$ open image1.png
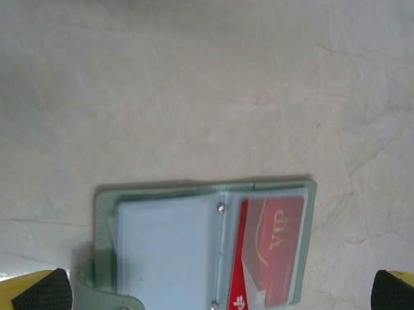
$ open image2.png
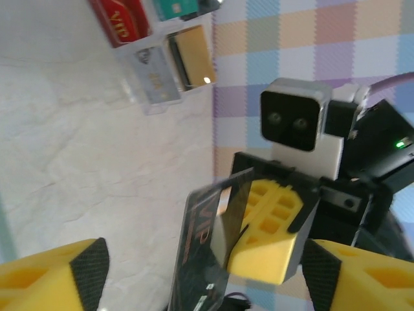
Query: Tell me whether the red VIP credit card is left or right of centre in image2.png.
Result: left
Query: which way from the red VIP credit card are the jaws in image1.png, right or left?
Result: left
